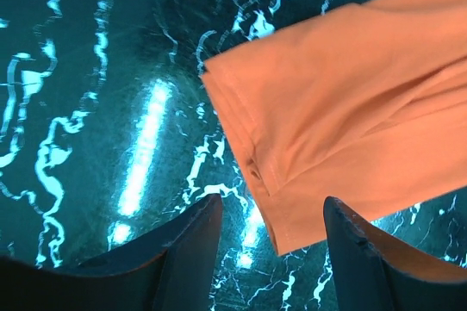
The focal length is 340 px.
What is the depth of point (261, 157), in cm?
30.6
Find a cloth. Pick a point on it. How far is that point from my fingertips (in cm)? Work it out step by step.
Where the fingertips would meet: pixel (272, 204), depth ≈ 14.9 cm
Cloth: pixel (383, 103), depth ≈ 30.5 cm
Forward = object depth - fingertip depth = 30.5 - 14.9 = 15.6 cm
Right of the fingertips ≈ 9.9 cm
Down from the fingertips ≈ -7.1 cm
Straight-line distance = √(forward² + right² + down²) = √(15.6² + 9.9² + (-7.1)²) = 19.8 cm
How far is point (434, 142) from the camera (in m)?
0.330
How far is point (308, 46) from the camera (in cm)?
29.1
